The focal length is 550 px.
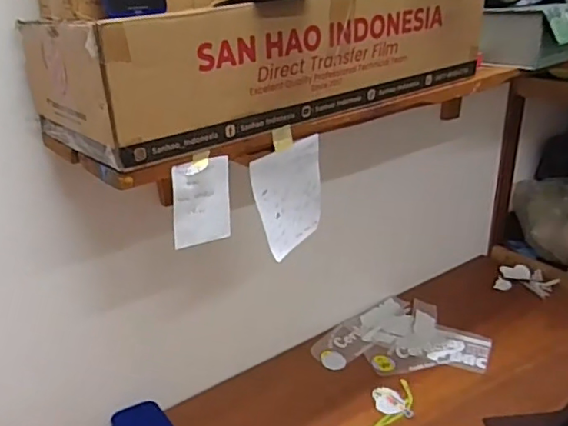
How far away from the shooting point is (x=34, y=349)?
3.228ft

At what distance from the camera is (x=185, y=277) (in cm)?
115.6

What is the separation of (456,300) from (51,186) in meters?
1.07

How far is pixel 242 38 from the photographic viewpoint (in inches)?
25.25

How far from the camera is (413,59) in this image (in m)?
0.84

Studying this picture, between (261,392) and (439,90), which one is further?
(261,392)

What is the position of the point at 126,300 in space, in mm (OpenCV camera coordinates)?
(-324, 179, 1098)

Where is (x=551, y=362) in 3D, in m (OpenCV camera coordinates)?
(0.583, 0.331, 1.298)

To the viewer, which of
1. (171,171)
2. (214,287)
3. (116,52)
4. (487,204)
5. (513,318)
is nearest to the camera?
(116,52)

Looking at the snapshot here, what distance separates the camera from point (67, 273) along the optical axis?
1014mm

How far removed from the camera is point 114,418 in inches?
42.87

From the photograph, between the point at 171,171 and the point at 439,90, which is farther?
the point at 439,90

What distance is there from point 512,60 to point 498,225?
2.853 feet

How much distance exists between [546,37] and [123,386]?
99.4 centimetres

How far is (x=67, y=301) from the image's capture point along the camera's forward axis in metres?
1.02

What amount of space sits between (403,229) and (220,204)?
115.3cm

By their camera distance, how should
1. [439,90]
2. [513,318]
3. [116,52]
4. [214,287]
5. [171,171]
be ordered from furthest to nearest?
[513,318] → [214,287] → [439,90] → [171,171] → [116,52]

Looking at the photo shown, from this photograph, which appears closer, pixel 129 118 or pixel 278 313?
pixel 129 118

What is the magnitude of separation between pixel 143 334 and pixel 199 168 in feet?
1.95

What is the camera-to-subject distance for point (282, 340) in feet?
4.25

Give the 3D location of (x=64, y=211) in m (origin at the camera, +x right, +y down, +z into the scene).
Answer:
(-0.407, -0.004, 0.982)

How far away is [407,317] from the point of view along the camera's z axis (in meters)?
1.45

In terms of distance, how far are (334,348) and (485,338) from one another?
1.161 feet
